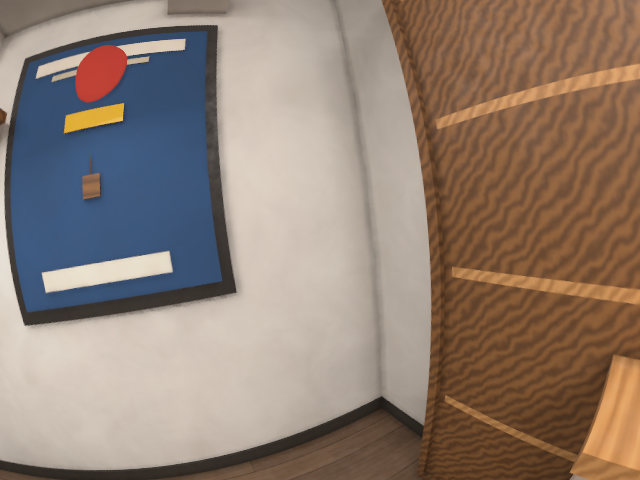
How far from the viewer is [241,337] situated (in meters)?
1.067

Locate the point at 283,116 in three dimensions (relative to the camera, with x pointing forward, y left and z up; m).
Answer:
(1.115, 0.166, 0.561)

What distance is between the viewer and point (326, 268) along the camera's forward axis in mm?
1238

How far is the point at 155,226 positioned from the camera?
34.45 inches

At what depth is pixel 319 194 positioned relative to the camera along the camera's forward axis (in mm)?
1209

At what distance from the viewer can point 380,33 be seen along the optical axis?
98.1 cm

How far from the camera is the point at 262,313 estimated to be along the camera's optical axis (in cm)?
110.7

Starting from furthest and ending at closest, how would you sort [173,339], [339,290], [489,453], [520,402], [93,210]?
[339,290], [173,339], [93,210], [489,453], [520,402]

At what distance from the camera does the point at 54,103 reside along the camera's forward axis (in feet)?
2.001

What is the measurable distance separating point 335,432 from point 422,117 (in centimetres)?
160.5

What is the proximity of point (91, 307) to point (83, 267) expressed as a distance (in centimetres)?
16.3

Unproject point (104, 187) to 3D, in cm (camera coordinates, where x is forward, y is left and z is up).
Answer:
(77.1, 82.1, 20.0)

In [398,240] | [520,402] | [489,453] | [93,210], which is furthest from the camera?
[398,240]

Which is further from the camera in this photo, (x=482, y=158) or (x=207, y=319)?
(x=207, y=319)

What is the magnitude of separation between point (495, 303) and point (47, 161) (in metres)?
1.626

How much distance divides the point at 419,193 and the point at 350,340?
2.656 feet

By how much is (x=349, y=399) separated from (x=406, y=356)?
0.440 meters

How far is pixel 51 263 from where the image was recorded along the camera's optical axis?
665 mm

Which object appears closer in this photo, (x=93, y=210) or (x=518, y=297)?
(x=518, y=297)

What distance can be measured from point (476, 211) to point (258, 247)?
82.8 centimetres

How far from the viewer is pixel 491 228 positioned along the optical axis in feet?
1.885

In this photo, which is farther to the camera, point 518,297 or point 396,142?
point 396,142

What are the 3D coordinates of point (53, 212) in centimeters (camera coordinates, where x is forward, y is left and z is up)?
(66.5, 104.1, 10.7)
